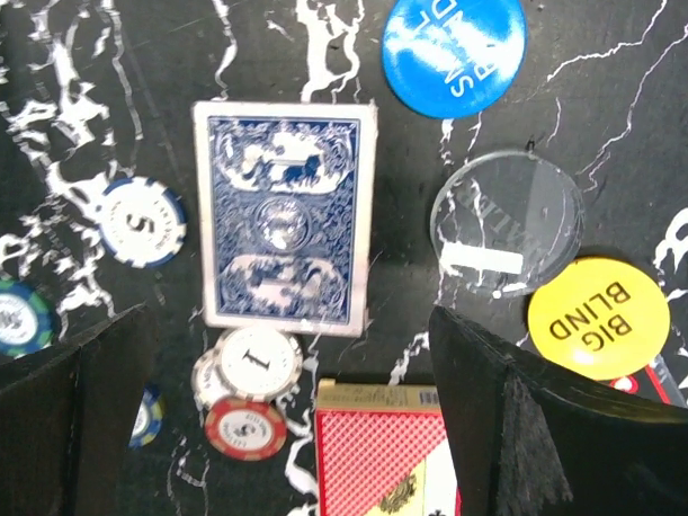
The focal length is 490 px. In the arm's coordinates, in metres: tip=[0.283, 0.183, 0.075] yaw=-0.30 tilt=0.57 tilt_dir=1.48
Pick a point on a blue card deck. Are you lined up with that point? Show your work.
Blue card deck: pixel (285, 153)
Going straight down, the gripper lands at: (308, 269)
Gap right in the picture ≈ -0.008 m
Gap up in the picture ≈ 0.045 m
Picture right, in the arm's axes = (cos(yaw), sin(yaw)) = (cos(-0.30), sin(-0.30)) = (0.955, -0.296)
Picture up, in the arm's axes = (-sin(yaw), cos(yaw)) = (0.296, 0.955)
Move = gap right × picture right + gap up × picture up = -0.008 × (0.955, -0.296) + 0.045 × (0.296, 0.955) = (0.006, 0.045) m
New position = tip + move = (0.283, 0.183) + (0.006, 0.045) = (0.289, 0.228) m
Distance to move = √(0.006² + 0.045²) = 0.045 m
Lined up (within 0.02 m)? 0.045 ≥ 0.02, so no
